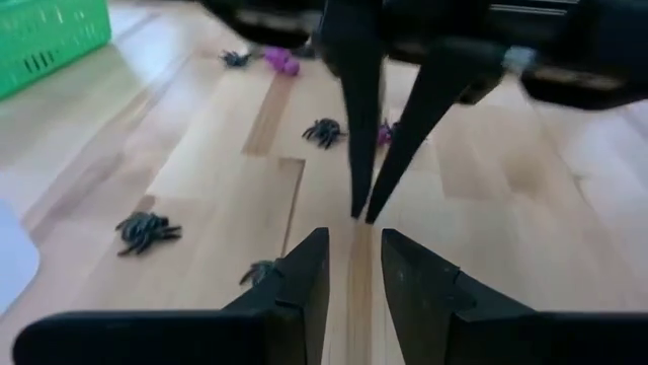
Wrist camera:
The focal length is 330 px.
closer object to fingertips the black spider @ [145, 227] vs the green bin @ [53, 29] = the black spider
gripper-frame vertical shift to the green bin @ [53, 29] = up by 3.3 inches
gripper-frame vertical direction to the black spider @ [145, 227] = down
